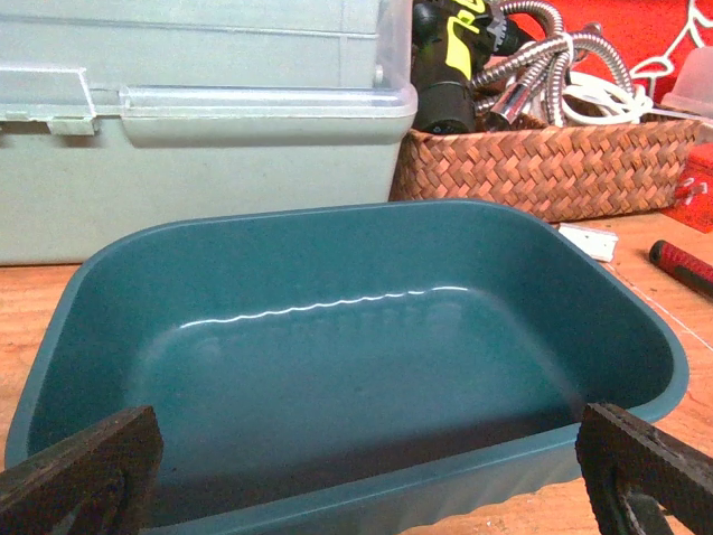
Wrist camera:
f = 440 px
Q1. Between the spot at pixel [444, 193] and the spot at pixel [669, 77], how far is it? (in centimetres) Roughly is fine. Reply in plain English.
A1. The Euclidean distance from the spot at pixel [669, 77] to the spot at pixel [444, 193] measures 41 centimetres.

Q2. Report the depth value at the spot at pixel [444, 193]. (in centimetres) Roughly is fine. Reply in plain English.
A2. The spot at pixel [444, 193] appears at a camera distance of 33 centimetres.

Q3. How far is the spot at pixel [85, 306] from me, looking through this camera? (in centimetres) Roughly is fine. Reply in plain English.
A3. The spot at pixel [85, 306] has a depth from the camera of 19 centimetres.

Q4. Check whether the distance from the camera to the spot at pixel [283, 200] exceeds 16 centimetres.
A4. yes

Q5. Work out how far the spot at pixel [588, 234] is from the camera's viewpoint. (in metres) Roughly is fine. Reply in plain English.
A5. The spot at pixel [588, 234] sits 0.34 metres from the camera.

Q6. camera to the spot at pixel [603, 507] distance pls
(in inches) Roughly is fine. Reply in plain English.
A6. The distance from the camera to the spot at pixel [603, 507] is 3 inches.

